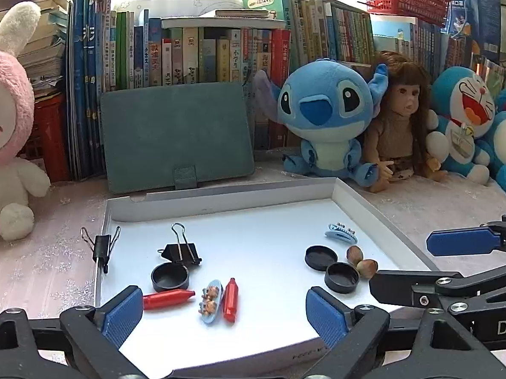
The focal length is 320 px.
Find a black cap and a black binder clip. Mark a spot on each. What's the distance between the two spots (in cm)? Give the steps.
Black cap: at (169, 277), depth ≈ 27.8 cm
Black binder clip: at (182, 250), depth ≈ 29.5 cm
Offset across the image ≈ 2.4 cm
Depth offset = 29.5 - 27.8 = 1.7 cm
Straight-line distance = √(offset across the image² + depth offset²) = √(2.4² + 1.7²) = 2.9 cm
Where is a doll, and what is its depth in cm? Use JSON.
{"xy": [399, 124], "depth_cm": 48.1}
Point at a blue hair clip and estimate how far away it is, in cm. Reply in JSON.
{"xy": [211, 300], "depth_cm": 25.3}
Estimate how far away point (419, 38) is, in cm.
52.9
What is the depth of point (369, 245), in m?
0.340
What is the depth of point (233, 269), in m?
0.302
